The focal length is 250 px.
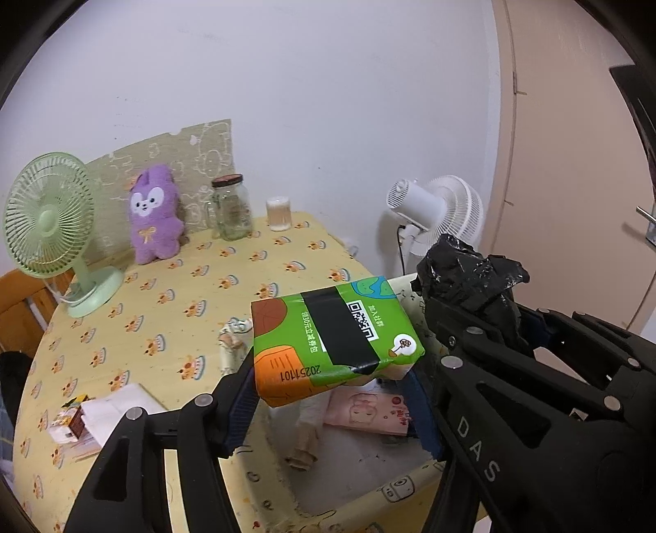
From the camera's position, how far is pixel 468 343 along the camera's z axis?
0.258 feet

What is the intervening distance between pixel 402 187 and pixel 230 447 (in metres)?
0.68

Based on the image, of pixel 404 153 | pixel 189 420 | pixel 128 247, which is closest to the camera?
pixel 189 420

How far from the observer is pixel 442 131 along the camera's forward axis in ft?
2.35

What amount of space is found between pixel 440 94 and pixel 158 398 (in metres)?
1.07

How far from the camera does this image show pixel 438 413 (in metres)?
0.07

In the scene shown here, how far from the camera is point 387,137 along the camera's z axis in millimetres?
664

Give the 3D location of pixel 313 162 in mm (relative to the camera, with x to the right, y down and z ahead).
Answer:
(-48, -336, 628)

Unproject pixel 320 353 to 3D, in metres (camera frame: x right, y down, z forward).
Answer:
(-0.004, 0.026, 0.097)

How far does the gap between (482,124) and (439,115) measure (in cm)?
27.9

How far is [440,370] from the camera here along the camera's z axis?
0.219ft

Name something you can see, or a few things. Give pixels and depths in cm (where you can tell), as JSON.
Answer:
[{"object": "fabric bin", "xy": [287, 484]}, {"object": "counter", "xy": [205, 294], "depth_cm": 37.3}, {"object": "green tissue pack", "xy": [334, 338], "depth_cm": 10.3}]

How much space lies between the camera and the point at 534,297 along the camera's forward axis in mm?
833

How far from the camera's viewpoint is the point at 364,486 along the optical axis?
15.4 cm

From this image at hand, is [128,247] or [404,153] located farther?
[404,153]

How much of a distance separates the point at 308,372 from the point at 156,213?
0.54m

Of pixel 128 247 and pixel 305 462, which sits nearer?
pixel 305 462

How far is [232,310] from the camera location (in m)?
0.34
